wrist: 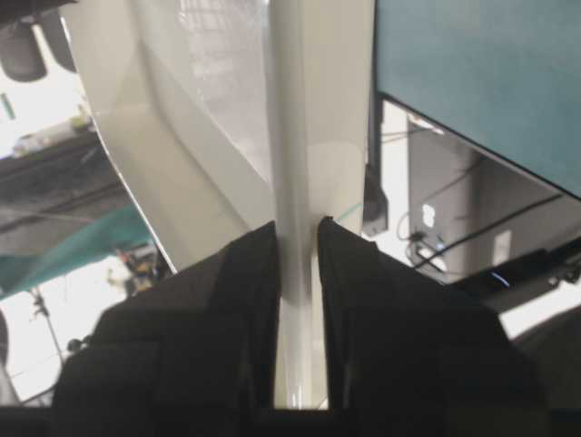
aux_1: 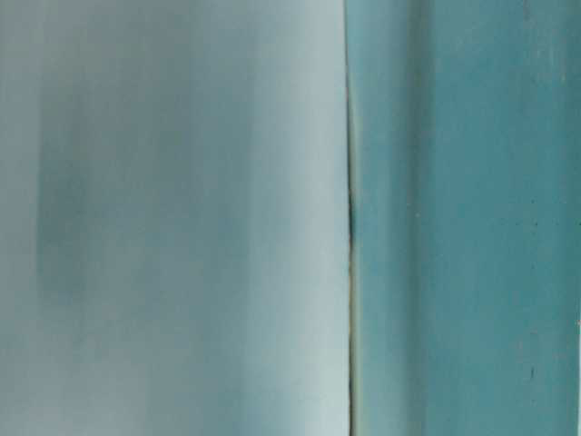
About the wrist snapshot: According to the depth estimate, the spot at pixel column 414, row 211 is 149 cm from the camera.
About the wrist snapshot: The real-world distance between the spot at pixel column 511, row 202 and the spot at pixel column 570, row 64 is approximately 58 cm.
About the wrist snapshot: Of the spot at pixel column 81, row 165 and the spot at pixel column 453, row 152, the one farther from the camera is the spot at pixel column 81, row 165.
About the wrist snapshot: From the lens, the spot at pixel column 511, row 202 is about 116 cm away.
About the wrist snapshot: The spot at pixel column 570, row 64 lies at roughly 61 cm from the camera.
